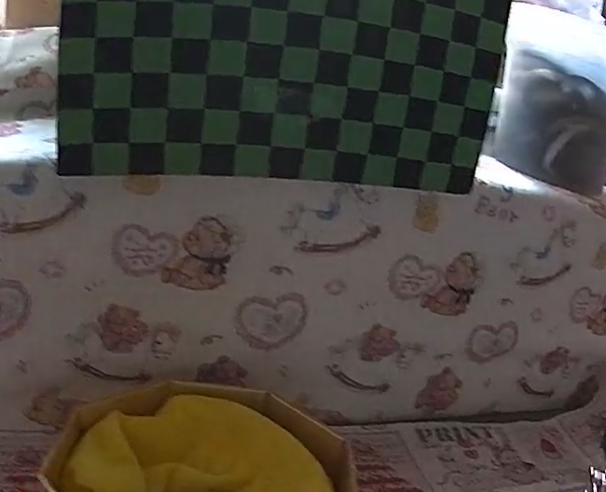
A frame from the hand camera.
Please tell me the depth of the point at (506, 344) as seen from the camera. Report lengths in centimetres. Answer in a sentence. The depth of the point at (506, 344) is 32.3 cm.
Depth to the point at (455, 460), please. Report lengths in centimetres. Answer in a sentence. The camera sees the point at (455, 460) at a depth of 29.5 cm.
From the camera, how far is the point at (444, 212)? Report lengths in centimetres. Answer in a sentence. Relative to the camera, the point at (444, 212) sits at a depth of 27.8 cm.
